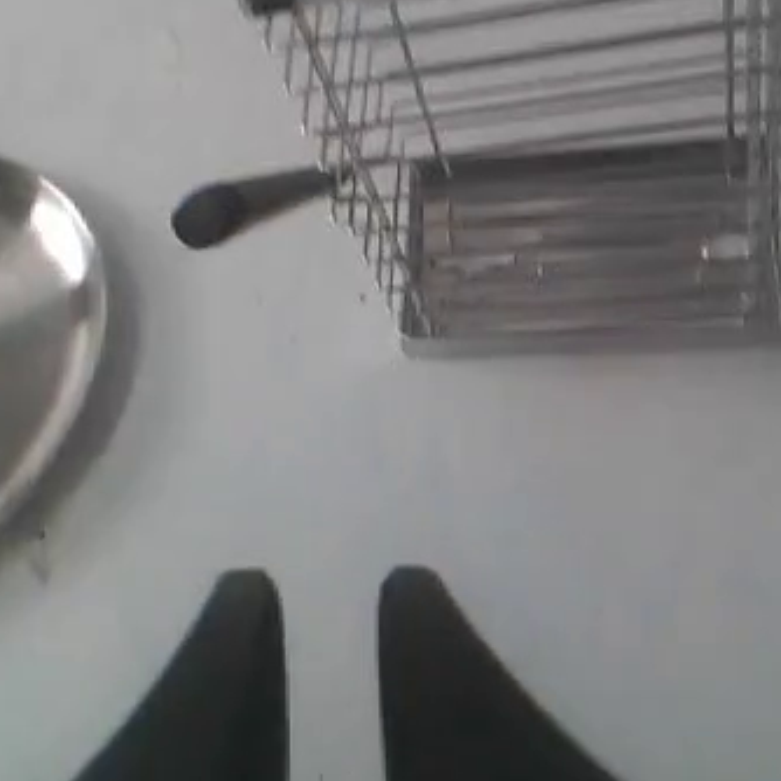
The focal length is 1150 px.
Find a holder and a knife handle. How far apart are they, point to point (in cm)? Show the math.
Holder: at (562, 118), depth ≈ 54.2 cm
Knife handle: at (246, 206), depth ≈ 55.4 cm
Offset in the image plane ≈ 15.4 cm
Depth offset = 55.4 − 54.2 = 1.2 cm
Distance = √(offset in the image plane² + depth offset²) = √(15.4² + 1.2²) = 15.4 cm
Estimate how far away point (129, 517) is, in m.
0.475
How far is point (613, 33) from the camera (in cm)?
56.6
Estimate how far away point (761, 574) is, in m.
0.404
